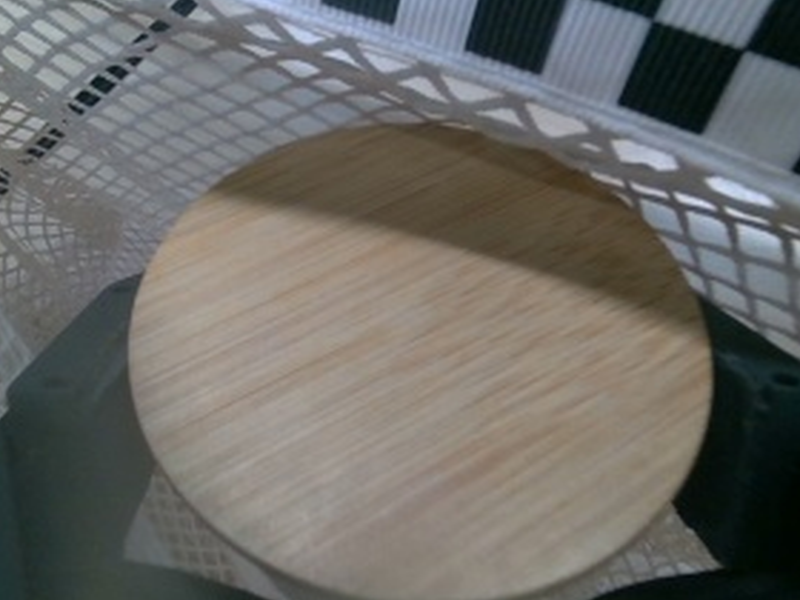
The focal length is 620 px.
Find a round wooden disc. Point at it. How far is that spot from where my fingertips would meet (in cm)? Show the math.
Where the fingertips would meet: pixel (382, 304), depth ≈ 11.2 cm
Round wooden disc: pixel (421, 367), depth ≈ 6.2 cm
Ahead = object depth - fingertip depth = 6.2 - 11.2 = -5.0 cm
Right of the fingertips ≈ 0.0 cm
Down from the fingertips ≈ 0.3 cm
Total distance = √(ahead² + right² + down²) = √((-5.0)² + 0.0² + 0.3²) = 5.0 cm
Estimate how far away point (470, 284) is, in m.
0.066
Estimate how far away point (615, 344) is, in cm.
6.3
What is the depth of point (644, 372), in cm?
6.2
